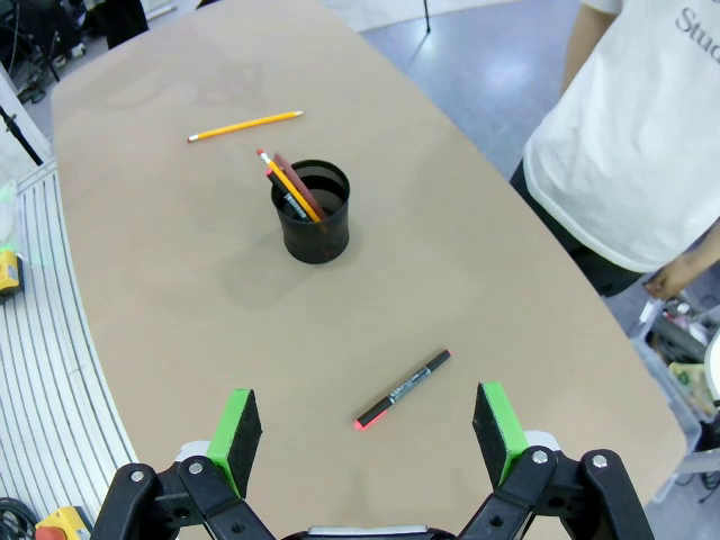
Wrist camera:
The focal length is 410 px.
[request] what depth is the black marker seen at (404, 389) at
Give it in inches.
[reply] 16.8 inches
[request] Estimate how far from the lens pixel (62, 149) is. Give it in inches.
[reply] 22.2 inches
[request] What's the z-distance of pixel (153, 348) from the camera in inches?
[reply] 17.5 inches
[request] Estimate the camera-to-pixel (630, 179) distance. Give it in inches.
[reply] 19.9 inches
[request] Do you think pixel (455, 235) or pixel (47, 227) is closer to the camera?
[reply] pixel (455, 235)
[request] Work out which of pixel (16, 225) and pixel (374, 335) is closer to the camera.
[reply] pixel (374, 335)
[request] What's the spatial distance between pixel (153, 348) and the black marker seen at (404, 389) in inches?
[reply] 11.8 inches
